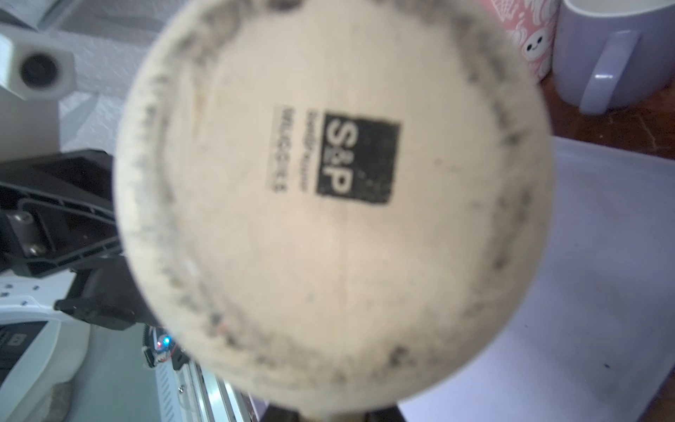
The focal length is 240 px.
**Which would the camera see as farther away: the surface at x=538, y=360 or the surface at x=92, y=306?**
The farther one is the surface at x=92, y=306.

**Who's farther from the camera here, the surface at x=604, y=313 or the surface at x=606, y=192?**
Probably the surface at x=606, y=192.

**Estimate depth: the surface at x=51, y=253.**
Estimated at 0.150 meters.

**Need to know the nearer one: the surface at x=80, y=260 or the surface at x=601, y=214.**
The surface at x=80, y=260 is the nearer one.

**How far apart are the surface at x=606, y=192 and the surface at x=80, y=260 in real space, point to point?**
Around 0.384 meters, point to point.

